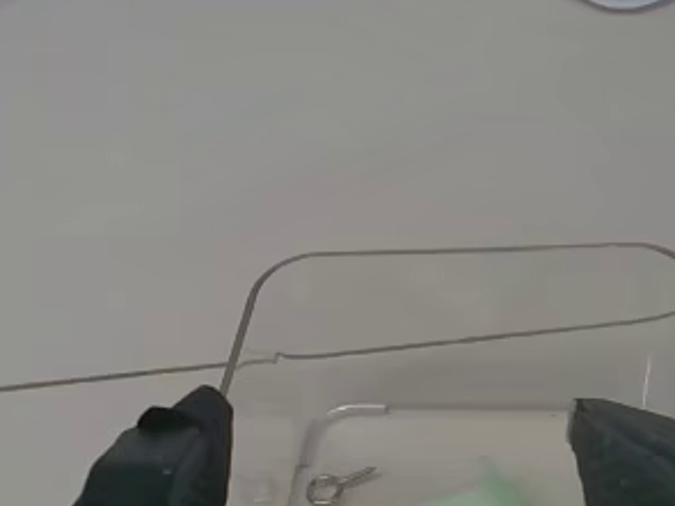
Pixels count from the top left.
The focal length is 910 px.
The distance from the camera to the spot at [131, 497] is 7.3 centimeters.
distance from the small metal hook seen at [332, 486] to the spot at [390, 388] is roughly 3.7 centimeters
Of the spot at [74, 358] and the small metal hook seen at [332, 486], nearest the camera position is the small metal hook seen at [332, 486].
Measured in 3D, the distance from the spot at [525, 392] to the spot at [74, 358] is 14.7 centimeters.
The camera is separated from the spot at [527, 491] by 22.6 centimeters.
